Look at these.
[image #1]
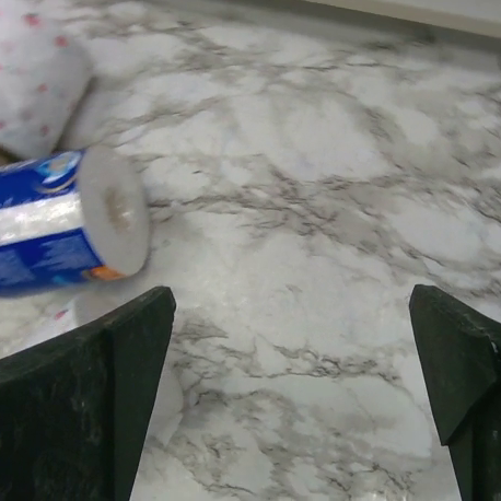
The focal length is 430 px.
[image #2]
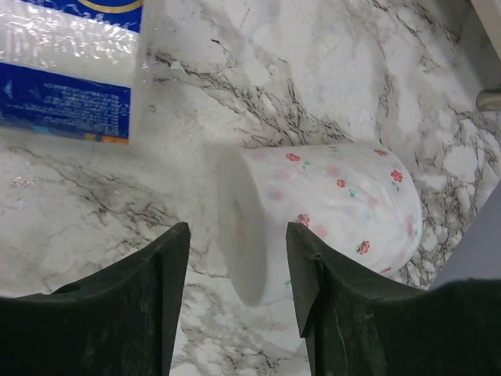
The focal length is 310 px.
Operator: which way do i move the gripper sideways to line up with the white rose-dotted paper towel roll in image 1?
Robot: left
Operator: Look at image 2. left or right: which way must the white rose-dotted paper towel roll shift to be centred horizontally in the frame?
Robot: left
